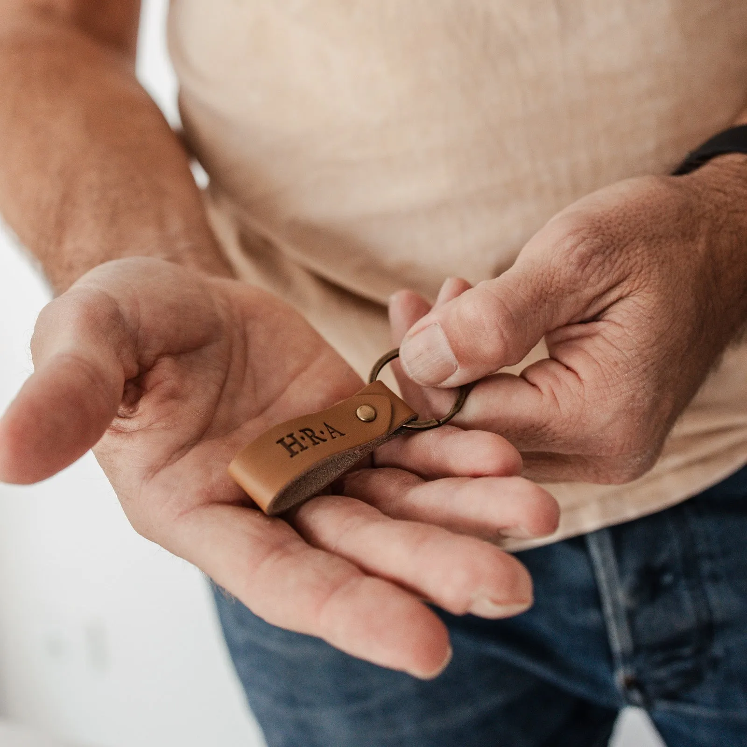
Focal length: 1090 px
How wide must the gripper open to fit around the metal key ring?
A) 27 mm
B) 49 mm
=> A)
What's the camera's distance to the metal key ring?
A) 527 mm
B) 182 mm
C) 310 mm
=> C)
